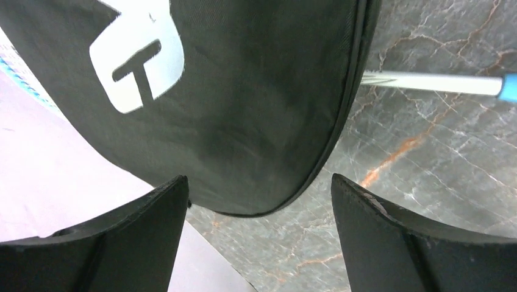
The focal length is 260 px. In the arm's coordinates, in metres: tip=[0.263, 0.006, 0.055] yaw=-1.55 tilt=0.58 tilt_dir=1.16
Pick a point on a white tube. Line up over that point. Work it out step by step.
White tube: pixel (420, 81)
Going straight down, the gripper lands at: (261, 176)
Offset right in the picture: about 0.060 m
Offset up in the picture: about 0.061 m
Picture right, in the arm's axes = (cos(yaw), sin(yaw)) = (cos(-1.55), sin(-1.55)) = (0.021, -1.000)
Picture up, in the arm's axes = (-sin(yaw), cos(yaw)) = (1.000, 0.021)
Move = offset right * picture right + offset up * picture up = 0.060 * (0.021, -1.000) + 0.061 * (1.000, 0.021) = (0.062, -0.059) m
Goal = tip + move = (0.263, 0.006) + (0.062, -0.059) = (0.325, -0.053) m
Length of the move = sqrt(0.062^2 + (-0.059)^2) = 0.086 m
Lined up before moving (within 0.02 m)? 0.086 >= 0.02, so no
